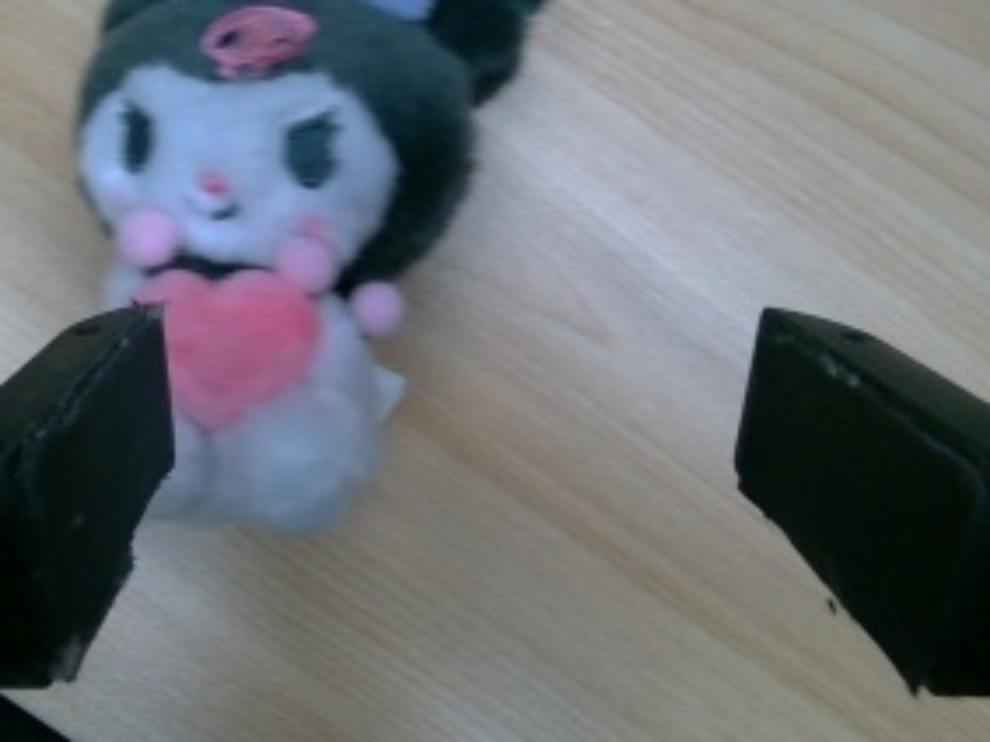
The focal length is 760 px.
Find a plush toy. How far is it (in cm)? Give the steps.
Position in the image: (302, 57)
Endpoints: (77, 141), (424, 253)
Size in pixels = √((424 − 77)² + (253 − 141)²) = 365 px
True size ≈ 6.4 cm
Depth = focal length × true size ÷ size in pixels = 760 × 6.4 ÷ 365 = 13.3 cm
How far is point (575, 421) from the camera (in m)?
0.172
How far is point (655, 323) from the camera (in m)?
0.176
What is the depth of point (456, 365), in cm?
17.1
